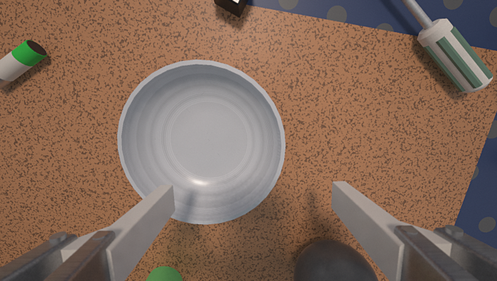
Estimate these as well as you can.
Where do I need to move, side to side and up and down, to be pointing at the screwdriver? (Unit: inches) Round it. 6 in to the right, 4 in up
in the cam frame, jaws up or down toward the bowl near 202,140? Up
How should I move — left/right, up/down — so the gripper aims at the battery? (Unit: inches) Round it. 7 in to the left, 3 in up
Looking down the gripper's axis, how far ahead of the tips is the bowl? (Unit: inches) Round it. 2 in
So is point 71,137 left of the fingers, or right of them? Left
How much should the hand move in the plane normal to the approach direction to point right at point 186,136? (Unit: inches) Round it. 2 in to the left, 1 in up
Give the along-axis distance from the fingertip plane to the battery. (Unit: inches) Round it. 2 in
